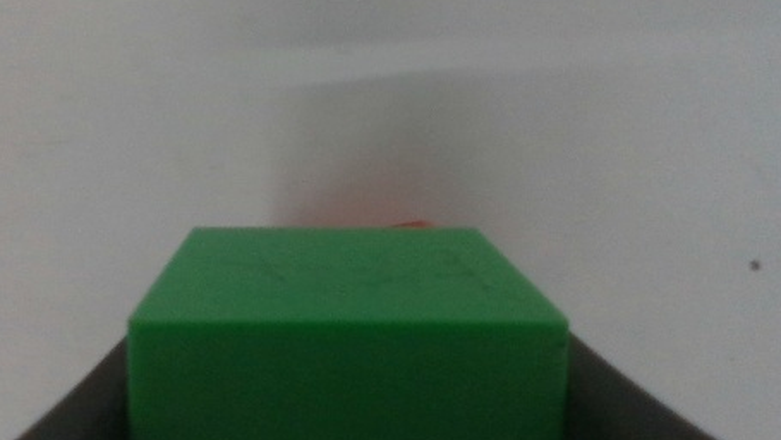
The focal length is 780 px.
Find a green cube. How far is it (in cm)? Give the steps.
Pixel: (347, 353)
Edges: (129, 359), (565, 359)
Apparent size = 565 - 129 = 436 px
True size ≈ 5.7 cm
Depth = focal length × true size / apparent size = 780 × 5.7 / 436 = 10.2 cm
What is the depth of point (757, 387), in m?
0.253
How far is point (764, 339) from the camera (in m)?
0.253
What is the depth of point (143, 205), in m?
0.231
